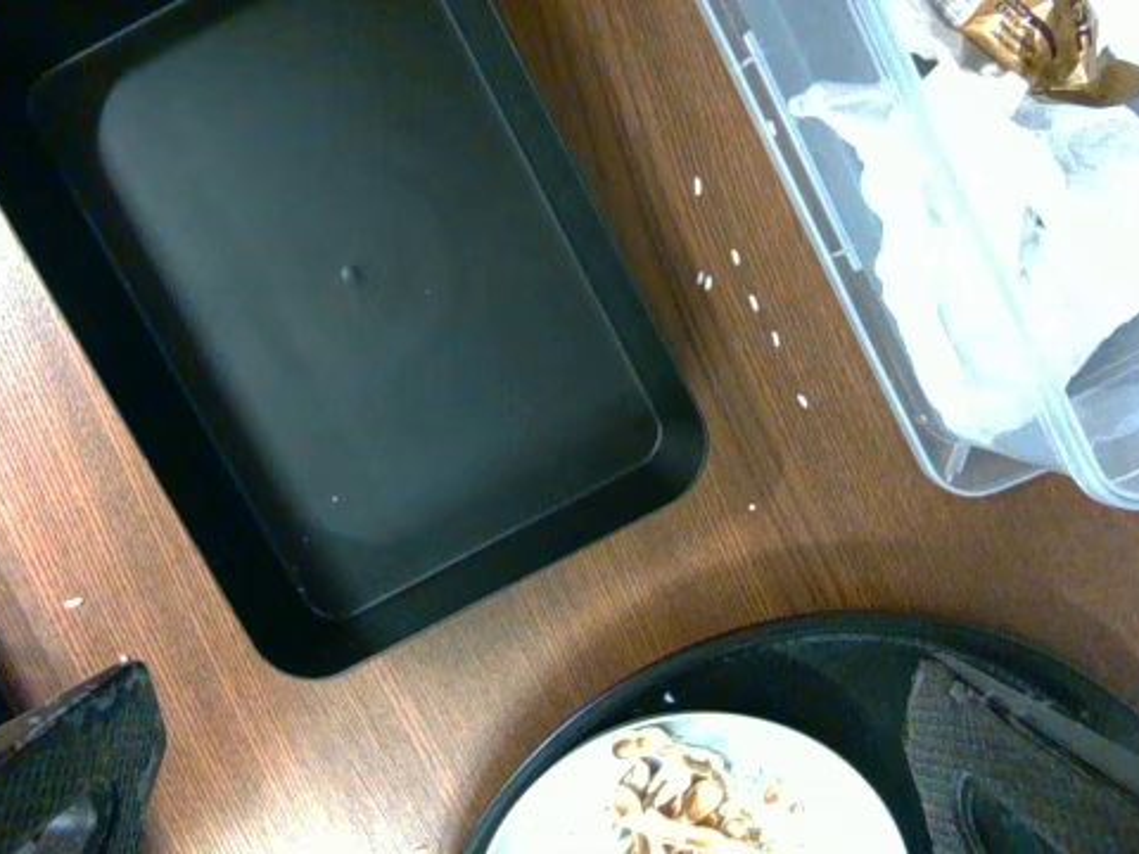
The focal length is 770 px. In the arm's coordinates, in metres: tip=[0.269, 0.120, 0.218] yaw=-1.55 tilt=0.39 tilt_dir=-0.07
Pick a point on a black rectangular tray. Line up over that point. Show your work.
Black rectangular tray: pixel (283, 176)
Going straight down, the gripper lands at: (517, 473)
Gap right in the image: about -0.096 m
Gap up in the image: about 0.119 m
Image right, in the arm's axes = (cos(yaw), sin(yaw)) = (cos(-1.55), sin(-1.55)) = (0.021, -1.000)
Image up, in the arm's axes = (-sin(yaw), cos(yaw)) = (1.000, 0.021)
Move = gap right * image right + gap up * image up = -0.096 * (0.021, -1.000) + 0.119 * (1.000, 0.021) = (0.117, 0.098) m
New position = tip + move = (0.269, 0.120) + (0.117, 0.098) = (0.386, 0.218) m
Distance to move = sqrt(0.117^2 + 0.098^2) = 0.153 m
Lined up already (within 0.02 m)? 0.153 >= 0.02, so no
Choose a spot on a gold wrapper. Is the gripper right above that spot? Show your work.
Gold wrapper: pixel (1031, 51)
Going straight down, the gripper lands at: (517, 473)
Gap right in the image: about 0.194 m
Gap up in the image: about 0.167 m
Image right, in the arm's axes = (cos(yaw), sin(yaw)) = (cos(-1.55), sin(-1.55)) = (0.021, -1.000)
Image up, in the arm's axes = (-sin(yaw), cos(yaw)) = (1.000, 0.021)
Move = gap right * image right + gap up * image up = 0.194 * (0.021, -1.000) + 0.167 * (1.000, 0.021) = (0.171, -0.190) m
New position = tip + move = (0.269, 0.120) + (0.171, -0.190) = (0.440, -0.070) m
Distance to move = sqrt(0.171^2 + (-0.190)^2) = 0.256 m
Lined up (within 0.02 m)? 0.256 >= 0.02, so no
